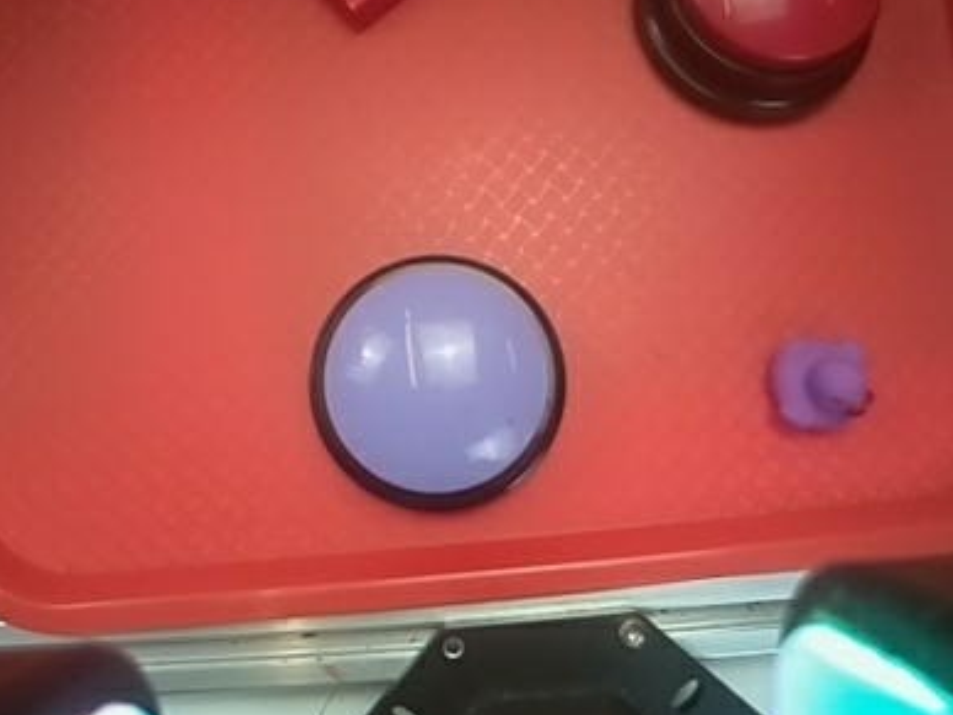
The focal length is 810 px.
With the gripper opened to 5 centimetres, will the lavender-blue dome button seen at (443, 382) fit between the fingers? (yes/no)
no
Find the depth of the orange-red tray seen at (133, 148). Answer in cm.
29.8 centimetres
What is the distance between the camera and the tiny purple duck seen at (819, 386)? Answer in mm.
284 millimetres
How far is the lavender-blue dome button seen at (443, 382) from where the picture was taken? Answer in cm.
26.3 centimetres
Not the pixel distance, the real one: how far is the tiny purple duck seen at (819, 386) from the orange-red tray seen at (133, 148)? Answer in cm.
26.5 centimetres
